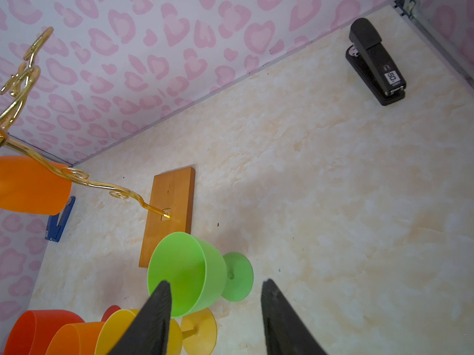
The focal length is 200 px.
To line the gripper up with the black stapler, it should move 27.0 cm to the right and 10.9 cm up.
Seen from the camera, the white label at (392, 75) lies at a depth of 31.7 cm.
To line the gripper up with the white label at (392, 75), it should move 28.8 cm to the right and 8.2 cm up.
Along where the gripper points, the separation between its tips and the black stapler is 32.8 cm.
